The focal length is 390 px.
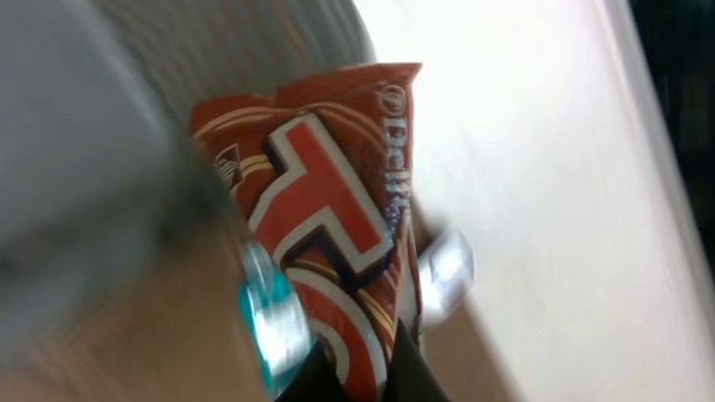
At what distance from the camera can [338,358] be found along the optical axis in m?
0.067

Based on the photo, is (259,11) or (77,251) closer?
(259,11)

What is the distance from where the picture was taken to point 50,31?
0.337m

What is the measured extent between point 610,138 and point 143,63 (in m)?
0.545

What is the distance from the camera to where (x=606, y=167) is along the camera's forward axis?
505mm

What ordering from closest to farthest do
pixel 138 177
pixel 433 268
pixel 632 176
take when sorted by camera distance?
pixel 138 177 → pixel 632 176 → pixel 433 268

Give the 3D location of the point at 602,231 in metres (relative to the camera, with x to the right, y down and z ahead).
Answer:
(0.355, 0.044, 0.552)

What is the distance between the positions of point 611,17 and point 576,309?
1.494ft

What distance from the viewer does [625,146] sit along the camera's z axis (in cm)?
47.9

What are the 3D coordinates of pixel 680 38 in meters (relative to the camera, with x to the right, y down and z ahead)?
(0.361, -0.182, 0.424)

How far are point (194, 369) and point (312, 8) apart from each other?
14.74 inches

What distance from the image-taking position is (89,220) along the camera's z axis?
363 mm

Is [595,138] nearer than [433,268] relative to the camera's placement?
Yes

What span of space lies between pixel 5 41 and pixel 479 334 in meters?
0.833

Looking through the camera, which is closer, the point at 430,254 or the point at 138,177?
the point at 138,177

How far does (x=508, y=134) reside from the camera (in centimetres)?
55.4

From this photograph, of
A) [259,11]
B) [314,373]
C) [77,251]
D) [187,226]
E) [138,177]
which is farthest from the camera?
[187,226]

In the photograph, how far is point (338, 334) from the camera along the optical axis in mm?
69

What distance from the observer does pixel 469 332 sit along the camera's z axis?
0.773 metres

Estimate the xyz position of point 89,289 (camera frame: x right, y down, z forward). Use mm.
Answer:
(-251, 82, 356)

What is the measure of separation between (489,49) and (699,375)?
1.942ft

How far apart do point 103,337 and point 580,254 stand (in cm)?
63.0

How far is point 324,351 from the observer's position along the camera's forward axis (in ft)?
0.236
